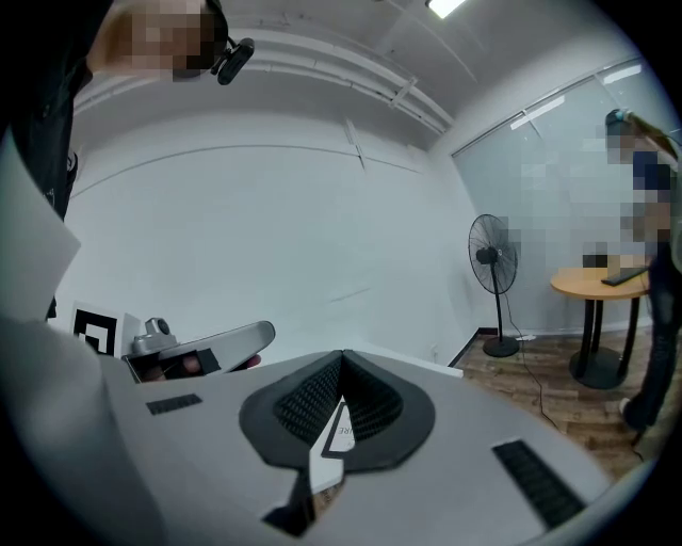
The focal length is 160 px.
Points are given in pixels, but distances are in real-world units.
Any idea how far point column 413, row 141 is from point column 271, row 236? 8.0 feet
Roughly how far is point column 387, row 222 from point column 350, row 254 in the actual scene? 1.5 feet
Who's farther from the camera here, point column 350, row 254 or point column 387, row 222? point column 387, row 222
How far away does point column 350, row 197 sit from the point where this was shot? 3.6 feet
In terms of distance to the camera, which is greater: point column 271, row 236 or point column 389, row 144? point column 389, row 144
